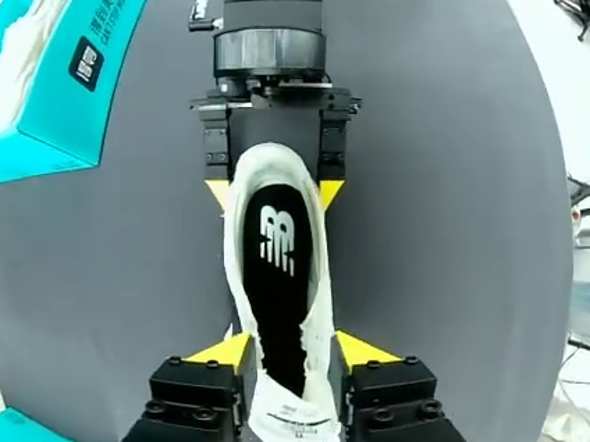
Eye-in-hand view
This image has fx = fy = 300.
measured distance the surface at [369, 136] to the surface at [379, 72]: 9.0cm
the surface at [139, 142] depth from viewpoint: 30.4cm
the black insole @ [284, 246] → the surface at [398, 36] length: 31.3cm
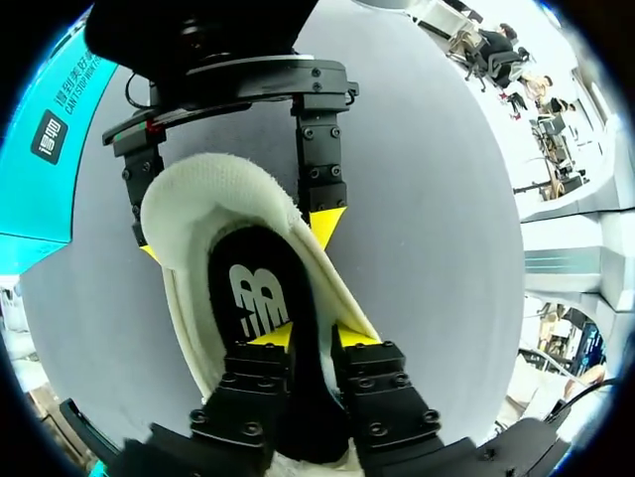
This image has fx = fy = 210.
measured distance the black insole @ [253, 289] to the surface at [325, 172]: 7.4cm
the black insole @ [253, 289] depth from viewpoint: 11.1cm
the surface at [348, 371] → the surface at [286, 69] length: 12.6cm
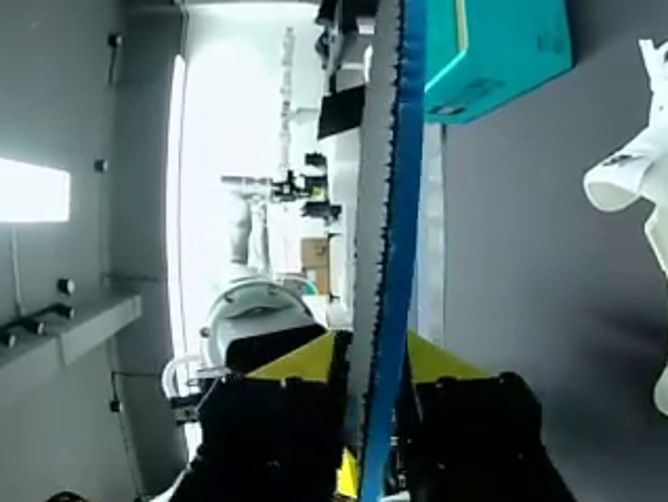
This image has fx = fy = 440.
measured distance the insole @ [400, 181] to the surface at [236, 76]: 482.6cm
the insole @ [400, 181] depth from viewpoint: 6.8cm
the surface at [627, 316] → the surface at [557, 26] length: 33.6cm
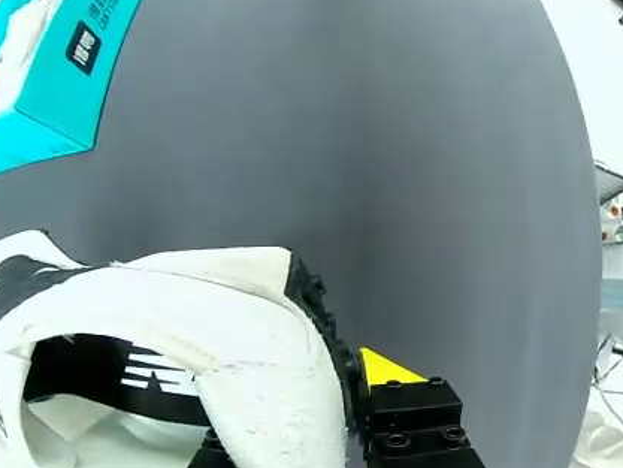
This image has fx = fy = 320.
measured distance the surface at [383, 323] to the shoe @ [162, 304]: 25.6cm
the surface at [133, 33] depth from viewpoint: 32.8cm
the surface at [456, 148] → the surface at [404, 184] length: 7.5cm
